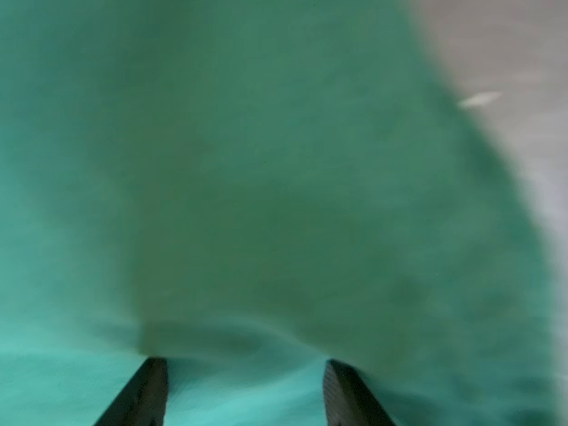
From the lens, pixel (502, 177) is about 9.5 centimetres away.
Looking through the camera, pixel (416, 27) is about 7.8 centimetres away.
The distance of pixel (553, 79) from pixel (564, 315) is about 7.2 centimetres.
From the look of it, pixel (315, 383) is 10.8 centimetres from the camera.
Weighing pixel (564, 315) against pixel (553, 79) for camera distance, the nearer is pixel (553, 79).
